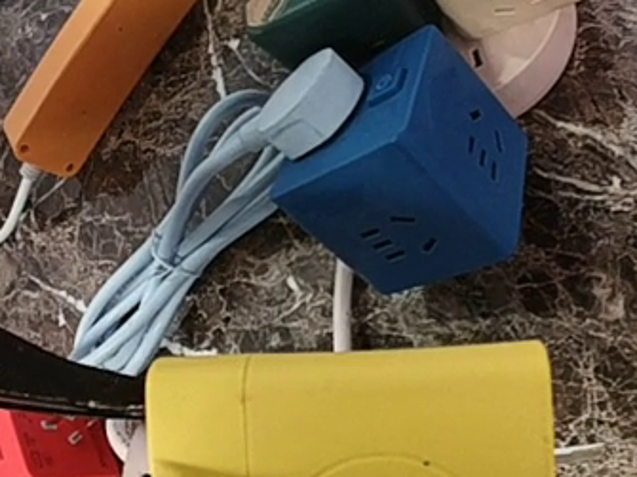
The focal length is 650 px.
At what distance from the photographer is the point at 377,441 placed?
0.283 feet

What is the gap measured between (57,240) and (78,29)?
0.423 feet

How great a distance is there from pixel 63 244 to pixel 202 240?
0.139m

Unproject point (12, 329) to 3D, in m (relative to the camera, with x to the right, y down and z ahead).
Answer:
(-0.201, 0.061, 0.393)

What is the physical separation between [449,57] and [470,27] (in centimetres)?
2.7

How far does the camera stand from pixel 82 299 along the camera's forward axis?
0.361 metres

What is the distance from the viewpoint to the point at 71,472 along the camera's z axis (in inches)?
11.37

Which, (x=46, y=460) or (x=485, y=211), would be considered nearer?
(x=485, y=211)

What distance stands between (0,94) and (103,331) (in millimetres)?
263

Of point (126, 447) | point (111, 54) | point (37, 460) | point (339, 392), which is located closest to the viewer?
point (339, 392)

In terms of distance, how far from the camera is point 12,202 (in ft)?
1.391

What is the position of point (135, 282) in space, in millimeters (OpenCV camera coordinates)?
(-89, 22, 311)

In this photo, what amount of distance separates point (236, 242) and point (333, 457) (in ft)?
0.749

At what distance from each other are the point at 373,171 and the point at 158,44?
0.763ft

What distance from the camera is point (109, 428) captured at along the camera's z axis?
0.322 metres

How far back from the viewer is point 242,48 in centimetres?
33.8

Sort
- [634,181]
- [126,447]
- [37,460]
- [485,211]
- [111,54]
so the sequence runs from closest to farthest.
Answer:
[485,211] < [634,181] < [37,460] < [126,447] < [111,54]

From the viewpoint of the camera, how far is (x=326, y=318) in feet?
0.903

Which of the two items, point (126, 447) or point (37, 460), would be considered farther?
point (126, 447)

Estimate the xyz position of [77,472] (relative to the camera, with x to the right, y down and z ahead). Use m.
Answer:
(-0.119, 0.115, 0.292)

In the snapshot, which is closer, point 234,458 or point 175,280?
point 234,458

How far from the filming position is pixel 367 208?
7.85 inches

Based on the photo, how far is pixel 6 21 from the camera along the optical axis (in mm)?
502
